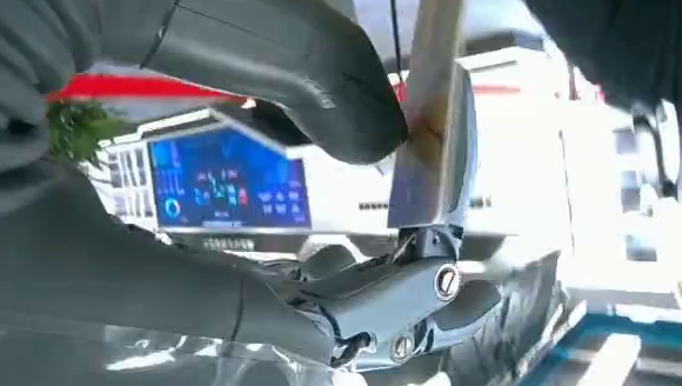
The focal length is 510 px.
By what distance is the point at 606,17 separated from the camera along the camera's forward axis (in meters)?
0.653

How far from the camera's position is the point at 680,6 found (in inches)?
24.88

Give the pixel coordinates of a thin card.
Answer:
(434,85)

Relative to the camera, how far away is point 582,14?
653mm

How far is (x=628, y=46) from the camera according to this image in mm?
664

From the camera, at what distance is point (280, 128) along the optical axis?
1182mm
